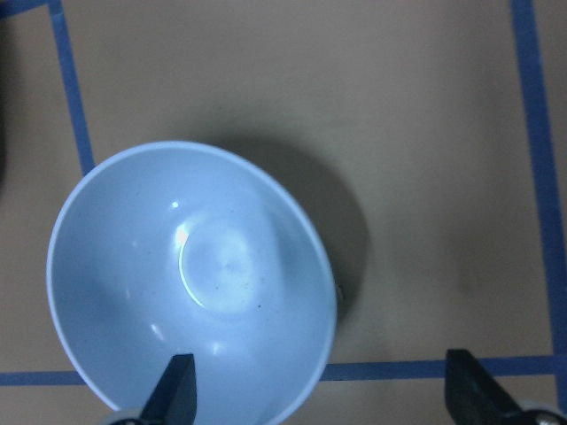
<question>Shift needed to aim at the bowl seen at (194, 282), excluding any forward motion?</question>
<answer>Left 6.3 cm, up 1.2 cm</answer>
<question>How far in front of the end effector tip, along its axis, is the bowl seen at (194, 282)?</question>
<answer>Roughly 6.8 cm</answer>
